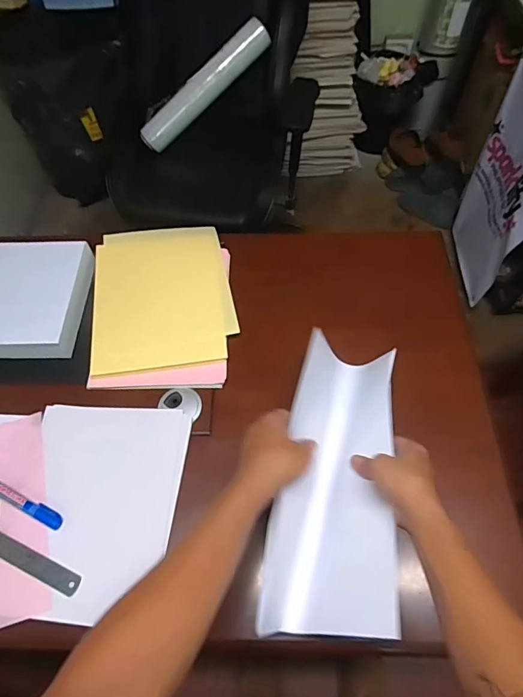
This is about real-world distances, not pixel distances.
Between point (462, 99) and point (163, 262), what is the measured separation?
1791 mm

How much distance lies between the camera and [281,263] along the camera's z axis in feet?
2.33

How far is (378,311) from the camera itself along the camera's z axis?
659mm

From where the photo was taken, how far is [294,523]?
49.6cm

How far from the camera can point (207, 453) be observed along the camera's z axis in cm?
64.8

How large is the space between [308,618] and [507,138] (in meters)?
1.58

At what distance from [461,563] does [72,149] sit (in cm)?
189.3

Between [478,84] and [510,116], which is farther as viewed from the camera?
[478,84]

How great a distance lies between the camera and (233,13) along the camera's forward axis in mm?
1453

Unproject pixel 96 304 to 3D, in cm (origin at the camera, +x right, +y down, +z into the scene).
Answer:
(-28.2, -7.5, 75.7)

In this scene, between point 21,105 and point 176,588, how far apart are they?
184.8cm

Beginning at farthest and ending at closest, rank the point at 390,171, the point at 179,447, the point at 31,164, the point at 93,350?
the point at 390,171 > the point at 31,164 > the point at 93,350 > the point at 179,447

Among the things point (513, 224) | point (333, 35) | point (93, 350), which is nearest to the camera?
point (93, 350)

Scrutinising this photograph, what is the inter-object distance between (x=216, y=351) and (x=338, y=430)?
23.2cm

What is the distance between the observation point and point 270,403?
67.3cm

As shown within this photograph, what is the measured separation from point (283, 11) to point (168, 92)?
0.43 meters

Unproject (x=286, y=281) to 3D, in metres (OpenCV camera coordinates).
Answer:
(0.040, -0.108, 0.710)

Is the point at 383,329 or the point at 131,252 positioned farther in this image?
the point at 131,252

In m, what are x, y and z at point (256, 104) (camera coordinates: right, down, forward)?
(-0.016, -0.783, 1.418)

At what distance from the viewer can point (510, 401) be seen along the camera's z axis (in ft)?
4.76

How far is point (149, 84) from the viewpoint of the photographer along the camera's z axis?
1421mm

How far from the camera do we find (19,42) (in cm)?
141.8
